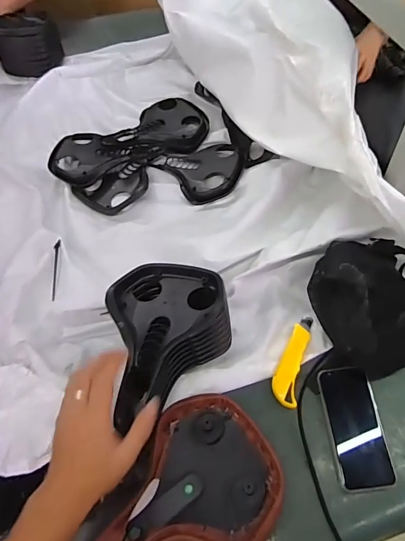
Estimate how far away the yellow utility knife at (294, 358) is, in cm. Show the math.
Edge pixels: (305, 317), (286, 408)
True size across the view ~ 15.0 cm
Apparent size = sqrt((305 - 286)**2 + (408 - 317)**2) = 93 px
Focal length ~ 380 px
Distance from the camera = focal length * true size / apparent size = 380 * 15.0 / 93 = 61.3 cm
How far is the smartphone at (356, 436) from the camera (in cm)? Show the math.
Edge pixels: (341, 367), (370, 489)
True size across the view ~ 18.5 cm
Apparent size = sqrt((370 - 341)**2 + (489 - 367)**2) = 125 px
Distance from the camera = focal length * true size / apparent size = 380 * 18.5 / 125 = 56.2 cm
